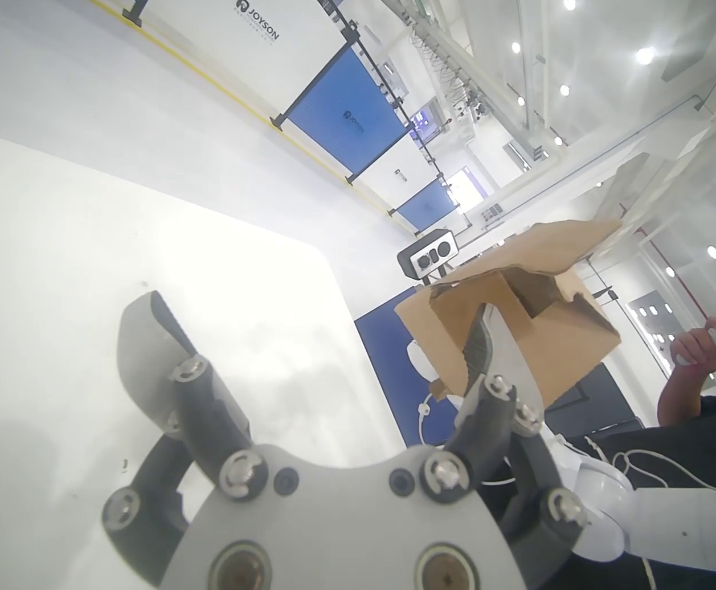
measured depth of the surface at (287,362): 0.46 m
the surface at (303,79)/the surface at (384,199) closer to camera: The surface at (303,79)
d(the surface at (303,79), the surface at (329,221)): 1.47 m
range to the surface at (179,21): 1.95 m
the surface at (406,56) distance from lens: 4.86 m
